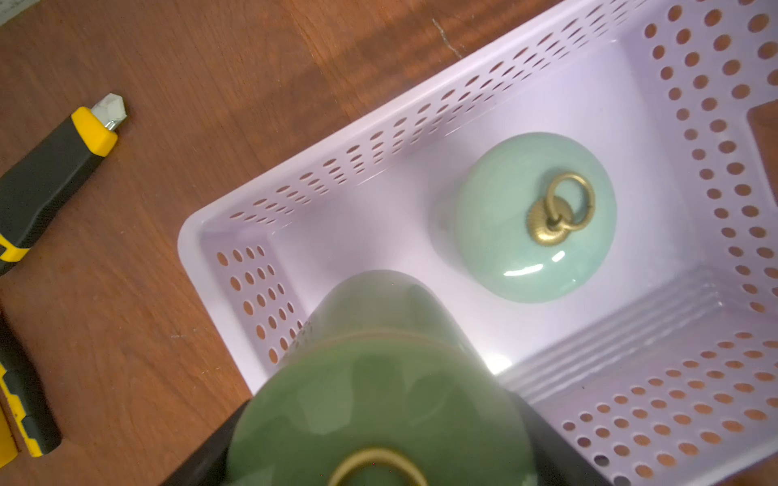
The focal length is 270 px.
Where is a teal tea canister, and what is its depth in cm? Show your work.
Position in the image: (536, 201)
Edges: (464, 182), (606, 253)
Span in the image = sqrt((606 - 464)^2 + (253 - 182)^2) = 159 px
True span: about 8.2 cm
Distance from the camera = focal length * true span / span in the image = 270 * 8.2 / 159 = 13.9 cm
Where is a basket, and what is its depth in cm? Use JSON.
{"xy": [641, 361], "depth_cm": 22.4}
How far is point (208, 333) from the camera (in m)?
0.232
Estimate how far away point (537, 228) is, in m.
0.130
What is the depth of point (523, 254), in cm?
13.6
